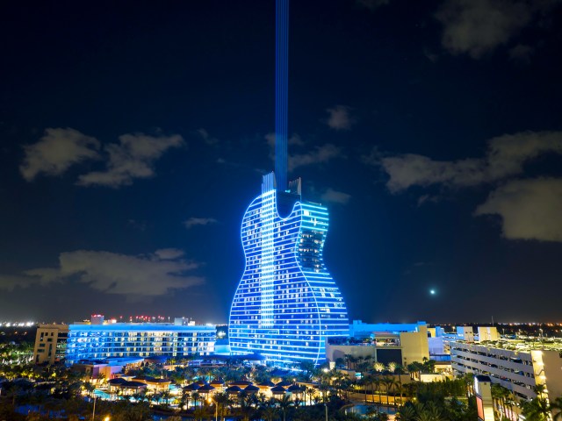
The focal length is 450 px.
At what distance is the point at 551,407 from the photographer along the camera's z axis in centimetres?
5344

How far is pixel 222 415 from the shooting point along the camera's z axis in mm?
72438

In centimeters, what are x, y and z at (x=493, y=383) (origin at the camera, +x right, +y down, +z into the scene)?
(3679, 2996, 7819)

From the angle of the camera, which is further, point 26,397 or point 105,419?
point 26,397

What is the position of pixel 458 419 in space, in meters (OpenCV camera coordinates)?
(24.08, 28.36, 61.28)

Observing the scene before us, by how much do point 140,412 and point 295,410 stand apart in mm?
24122

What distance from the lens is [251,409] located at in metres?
74.4

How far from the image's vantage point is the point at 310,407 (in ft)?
249

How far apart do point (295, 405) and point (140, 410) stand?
25.1 meters

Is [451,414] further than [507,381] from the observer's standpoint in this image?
No

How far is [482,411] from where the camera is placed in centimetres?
5528

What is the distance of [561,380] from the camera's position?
200 feet

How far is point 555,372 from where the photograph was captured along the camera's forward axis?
6175 centimetres

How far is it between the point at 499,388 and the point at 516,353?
7737 mm

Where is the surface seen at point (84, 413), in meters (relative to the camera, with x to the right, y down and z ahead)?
(-30.74, 31.84, 70.88)

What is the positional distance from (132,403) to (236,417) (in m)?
18.3

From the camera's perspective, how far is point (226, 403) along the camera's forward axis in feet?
251

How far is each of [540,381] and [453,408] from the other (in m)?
12.7

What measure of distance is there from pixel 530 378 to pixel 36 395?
81.2 m

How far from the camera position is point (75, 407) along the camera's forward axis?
71.1 m
